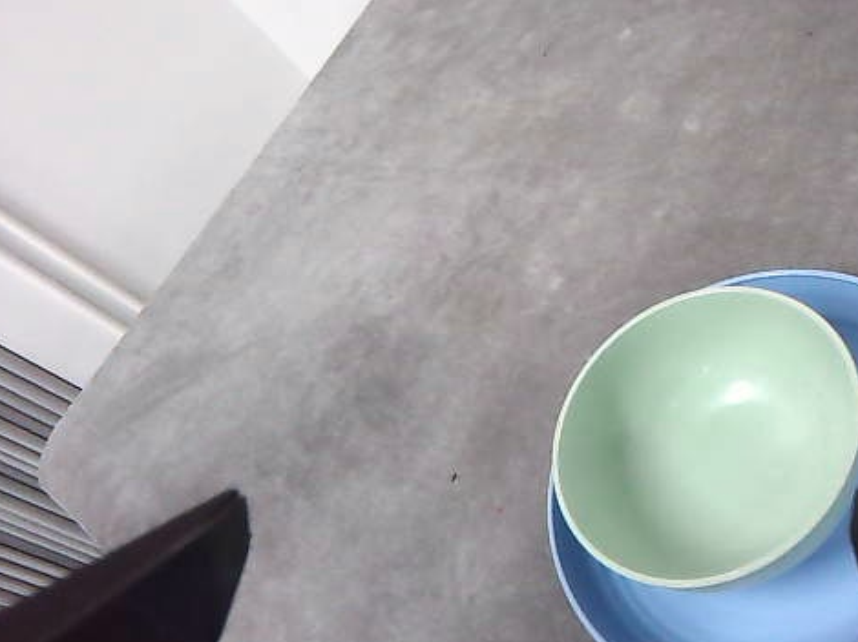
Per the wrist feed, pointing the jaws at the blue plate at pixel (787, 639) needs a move down.
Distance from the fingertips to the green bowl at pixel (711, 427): 287 millimeters.
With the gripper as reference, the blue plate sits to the right.
